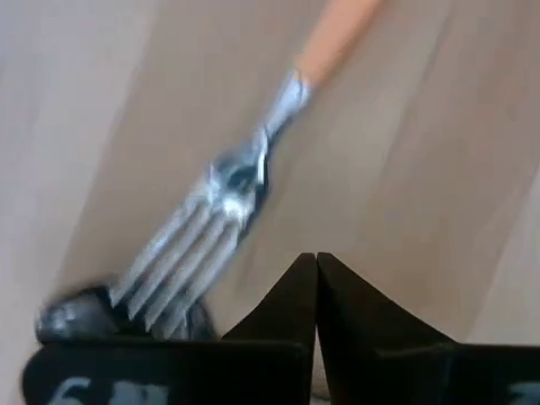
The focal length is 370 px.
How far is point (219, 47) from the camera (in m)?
0.13
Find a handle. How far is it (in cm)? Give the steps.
Position in the image: (345, 19)
Edge pixels: (316, 27), (349, 46)
Apparent span = sqrt((349 - 316)**2 + (46 - 27)**2) = 38 px
True span ~ 1.4 cm
Distance from the camera = focal length * true span / apparent span = 370 * 1.4 / 38 = 13.6 cm
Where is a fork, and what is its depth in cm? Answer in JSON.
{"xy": [175, 271], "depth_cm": 13.2}
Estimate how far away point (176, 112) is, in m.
0.13
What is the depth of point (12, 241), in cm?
13.4
